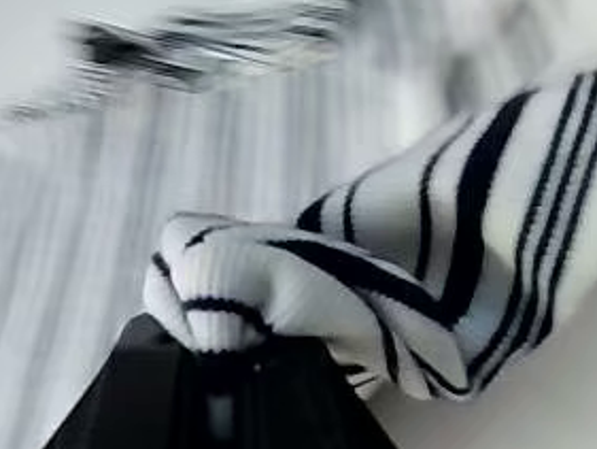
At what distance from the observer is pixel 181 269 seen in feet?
0.273

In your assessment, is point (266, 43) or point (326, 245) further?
point (266, 43)

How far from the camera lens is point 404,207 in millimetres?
108

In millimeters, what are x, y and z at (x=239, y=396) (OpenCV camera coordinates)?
(-7, 20, 72)

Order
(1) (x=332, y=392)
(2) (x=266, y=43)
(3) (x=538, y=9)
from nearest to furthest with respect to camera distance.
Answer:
1. (1) (x=332, y=392)
2. (3) (x=538, y=9)
3. (2) (x=266, y=43)

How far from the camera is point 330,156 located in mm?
210

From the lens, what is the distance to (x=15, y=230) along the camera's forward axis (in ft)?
0.939

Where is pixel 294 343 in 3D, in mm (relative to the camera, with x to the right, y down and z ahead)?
(-1, 14, 77)

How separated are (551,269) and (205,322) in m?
0.056

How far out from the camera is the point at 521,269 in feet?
0.339

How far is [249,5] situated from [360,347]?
0.235 m

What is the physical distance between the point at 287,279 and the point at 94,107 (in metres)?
0.262

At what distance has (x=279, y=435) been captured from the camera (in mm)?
65

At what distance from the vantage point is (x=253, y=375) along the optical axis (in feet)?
0.237

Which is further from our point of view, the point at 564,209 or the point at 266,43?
the point at 266,43

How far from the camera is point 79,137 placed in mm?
306

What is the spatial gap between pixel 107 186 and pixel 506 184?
0.200m
